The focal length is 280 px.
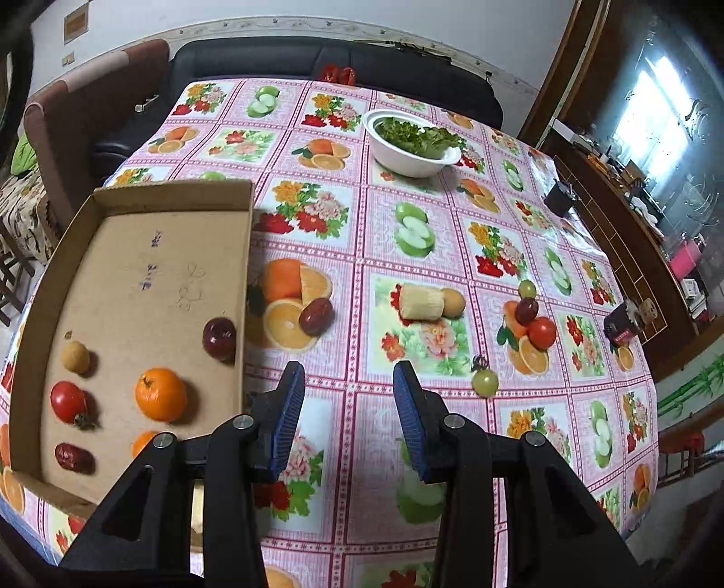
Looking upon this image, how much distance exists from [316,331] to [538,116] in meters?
1.775

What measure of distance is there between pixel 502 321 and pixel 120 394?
1.147 feet

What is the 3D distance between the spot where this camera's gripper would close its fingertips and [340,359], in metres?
0.077

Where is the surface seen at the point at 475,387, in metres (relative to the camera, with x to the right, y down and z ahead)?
(0.105, 0.075, 0.204)

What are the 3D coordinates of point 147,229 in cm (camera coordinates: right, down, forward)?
(-20.6, -6.9, 22.8)

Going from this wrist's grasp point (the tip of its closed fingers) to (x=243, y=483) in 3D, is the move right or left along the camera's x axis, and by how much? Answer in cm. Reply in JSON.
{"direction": "left", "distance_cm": 2.5}

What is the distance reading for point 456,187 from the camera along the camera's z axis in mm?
380

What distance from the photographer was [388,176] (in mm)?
355

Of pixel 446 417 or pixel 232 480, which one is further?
pixel 446 417

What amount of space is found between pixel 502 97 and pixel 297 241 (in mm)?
1815

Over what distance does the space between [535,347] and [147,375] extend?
343 millimetres

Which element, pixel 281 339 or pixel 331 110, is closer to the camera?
pixel 281 339

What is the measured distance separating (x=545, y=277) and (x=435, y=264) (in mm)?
186

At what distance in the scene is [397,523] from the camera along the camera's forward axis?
0.464ft

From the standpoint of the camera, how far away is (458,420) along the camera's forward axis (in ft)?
0.249

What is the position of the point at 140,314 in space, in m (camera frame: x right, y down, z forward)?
(-0.170, 0.015, 0.182)

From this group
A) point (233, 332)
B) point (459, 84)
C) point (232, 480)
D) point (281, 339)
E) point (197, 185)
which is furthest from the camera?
point (459, 84)

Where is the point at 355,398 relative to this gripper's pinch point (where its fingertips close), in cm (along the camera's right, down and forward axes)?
(0.6, 3.9, 6.1)

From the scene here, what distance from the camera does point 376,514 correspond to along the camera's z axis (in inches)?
5.70

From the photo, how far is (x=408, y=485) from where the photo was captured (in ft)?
0.525

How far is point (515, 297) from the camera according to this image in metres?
0.280

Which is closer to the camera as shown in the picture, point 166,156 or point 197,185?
point 197,185

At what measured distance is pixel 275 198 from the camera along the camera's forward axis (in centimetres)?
29.1

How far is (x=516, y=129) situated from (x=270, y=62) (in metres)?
1.511

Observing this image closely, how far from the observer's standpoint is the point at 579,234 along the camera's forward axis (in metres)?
0.410

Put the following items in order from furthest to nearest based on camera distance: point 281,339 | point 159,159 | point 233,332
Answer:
1. point 159,159
2. point 281,339
3. point 233,332

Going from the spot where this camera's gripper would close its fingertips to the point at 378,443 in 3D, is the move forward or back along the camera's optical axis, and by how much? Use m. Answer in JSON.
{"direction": "forward", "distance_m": 0.045}
